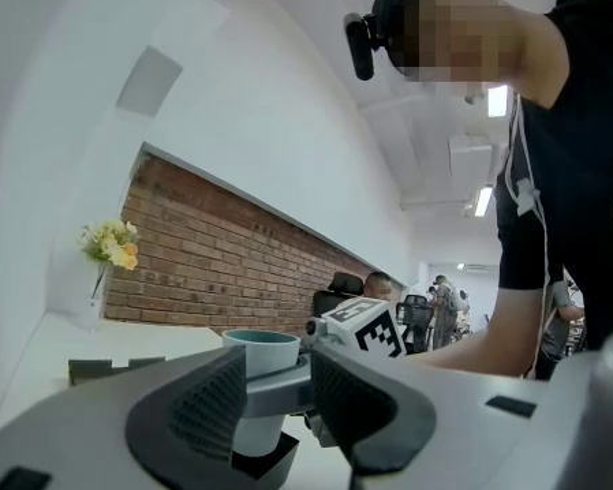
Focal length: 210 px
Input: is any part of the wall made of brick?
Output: yes, there's a brick section
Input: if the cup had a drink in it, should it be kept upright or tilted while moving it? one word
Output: upright
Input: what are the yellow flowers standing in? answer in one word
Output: vase
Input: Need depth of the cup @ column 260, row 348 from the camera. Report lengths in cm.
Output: 14.1 cm or so.
